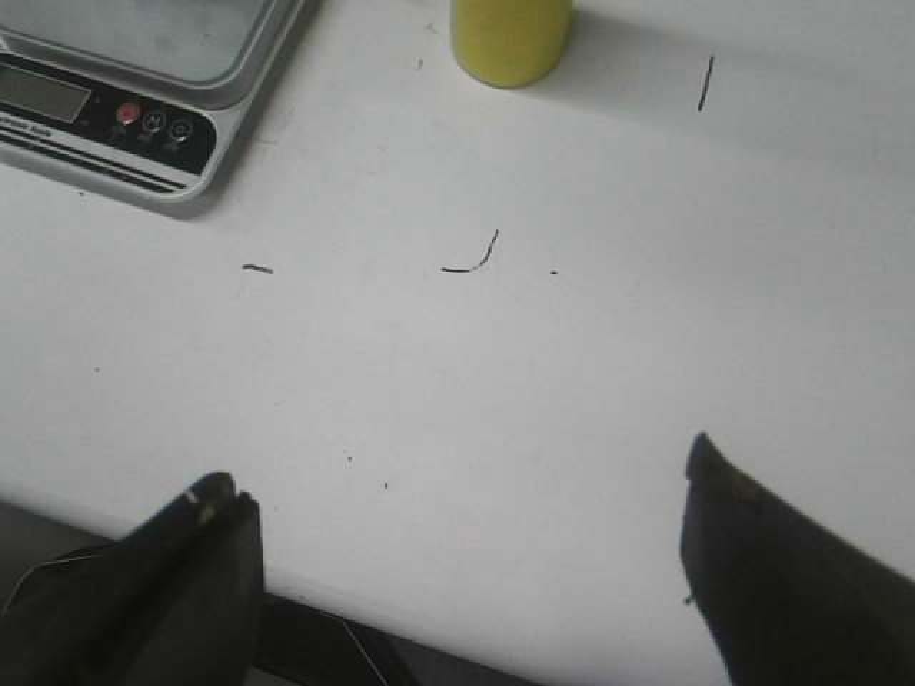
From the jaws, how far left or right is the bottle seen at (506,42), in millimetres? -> 22 mm to the right.
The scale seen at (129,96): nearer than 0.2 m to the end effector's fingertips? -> No.
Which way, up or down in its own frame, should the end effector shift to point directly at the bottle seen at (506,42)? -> Up.
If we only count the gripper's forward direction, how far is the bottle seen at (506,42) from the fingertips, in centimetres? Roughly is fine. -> 29 cm.
